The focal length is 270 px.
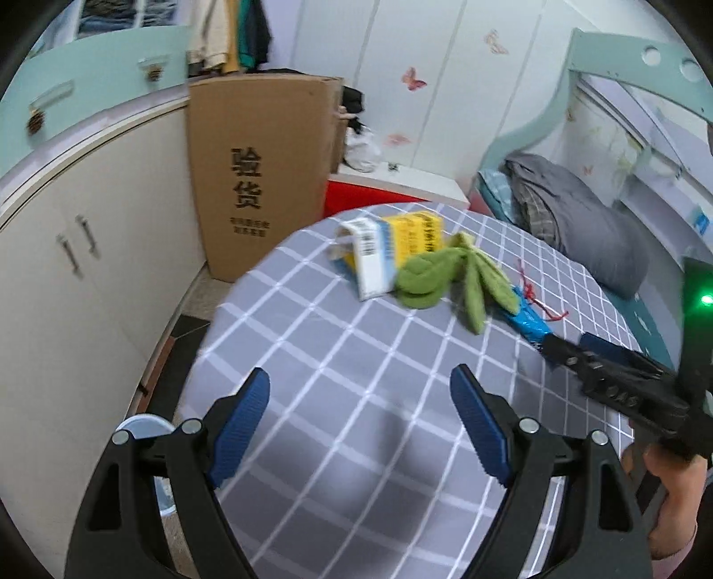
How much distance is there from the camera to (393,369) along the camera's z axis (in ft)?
0.58

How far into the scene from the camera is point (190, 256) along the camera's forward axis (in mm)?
907

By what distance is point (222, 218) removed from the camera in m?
0.86

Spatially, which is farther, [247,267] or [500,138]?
[500,138]

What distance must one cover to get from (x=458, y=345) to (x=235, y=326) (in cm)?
16.5

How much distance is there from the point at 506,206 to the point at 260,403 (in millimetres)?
1342

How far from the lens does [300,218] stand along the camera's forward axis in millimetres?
865

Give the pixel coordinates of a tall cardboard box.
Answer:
[259,178]

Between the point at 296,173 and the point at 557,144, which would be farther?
the point at 557,144

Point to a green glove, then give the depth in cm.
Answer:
(446, 276), 22.2 cm

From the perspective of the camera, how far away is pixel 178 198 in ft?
2.39

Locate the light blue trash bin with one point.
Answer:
(143, 428)

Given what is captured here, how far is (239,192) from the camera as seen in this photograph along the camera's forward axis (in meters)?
0.79

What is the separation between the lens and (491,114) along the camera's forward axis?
42.06 inches

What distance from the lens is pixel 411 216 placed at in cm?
22.7

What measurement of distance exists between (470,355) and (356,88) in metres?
1.38

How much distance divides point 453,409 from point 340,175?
1.14 meters

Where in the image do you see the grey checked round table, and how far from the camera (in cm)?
[339,356], 17.6 cm

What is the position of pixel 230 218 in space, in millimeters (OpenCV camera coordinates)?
(-449, -280, 861)

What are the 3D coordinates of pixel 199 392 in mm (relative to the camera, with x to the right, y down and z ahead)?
(-96, 57, 139)

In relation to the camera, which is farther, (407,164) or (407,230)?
(407,164)
